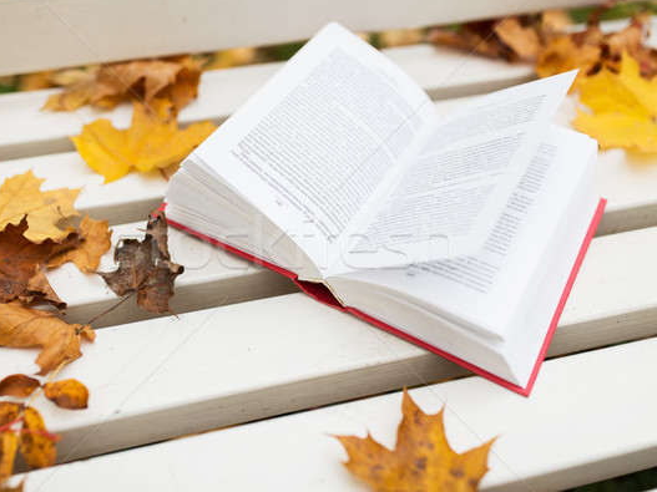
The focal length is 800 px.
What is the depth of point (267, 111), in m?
0.546
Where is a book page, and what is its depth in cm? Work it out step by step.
Pixel: (505, 246)
Opposite edges: (375, 313), (595, 158)
Apparent span = √((595 − 375)² + (313 − 158)²) = 269 px
Actual span ≈ 16.3 cm
Distance from the camera = focal length × actual span ÷ apparent span = 800 × 16.3 ÷ 269 = 48.5 cm
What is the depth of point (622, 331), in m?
0.531
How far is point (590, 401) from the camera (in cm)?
48.2
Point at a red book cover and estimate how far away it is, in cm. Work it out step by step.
Pixel: (374, 321)
Opposite edges: (157, 209), (557, 321)
Apparent span = √((557 − 157)² + (321 − 209)²) = 415 px
Actual span ≈ 27.7 cm
Distance from the camera = focal length × actual span ÷ apparent span = 800 × 27.7 ÷ 415 = 53.4 cm
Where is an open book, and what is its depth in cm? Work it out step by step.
Pixel: (404, 202)
Opposite edges: (210, 138), (580, 262)
Apparent span = √((580 − 210)² + (262 − 138)²) = 390 px
Actual span ≈ 25.3 cm
Distance from the camera = focal length × actual span ÷ apparent span = 800 × 25.3 ÷ 390 = 51.9 cm
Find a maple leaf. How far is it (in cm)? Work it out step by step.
Pixel: (129, 84)
Opposite edges: (49, 97), (200, 74)
Apparent span = √((200 − 49)² + (97 − 74)²) = 153 px
Actual span ≈ 13.1 cm
Distance from the camera = focal length × actual span ÷ apparent span = 800 × 13.1 ÷ 153 = 68.5 cm
